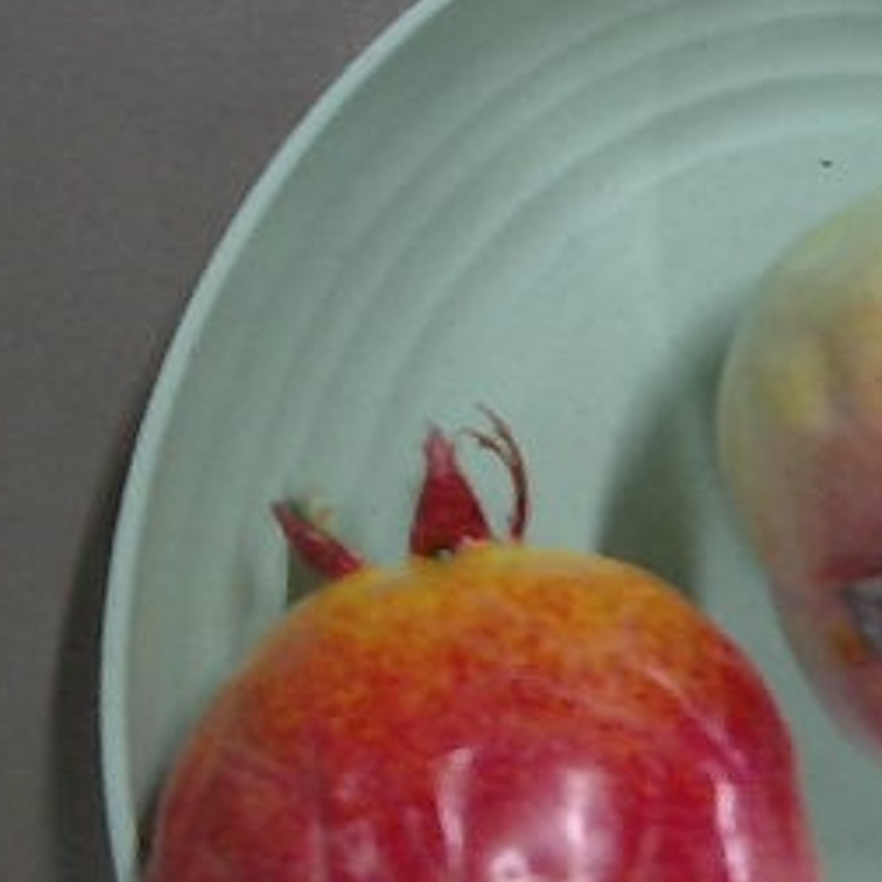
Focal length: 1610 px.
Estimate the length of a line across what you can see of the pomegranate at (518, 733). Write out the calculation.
True span ~ 6.6 cm
Endpoints: (194, 733), (785, 733)
Apparent span = 785 - 194 = 591 px
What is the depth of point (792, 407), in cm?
20.1
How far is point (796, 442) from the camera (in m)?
0.200
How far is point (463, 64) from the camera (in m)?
0.220
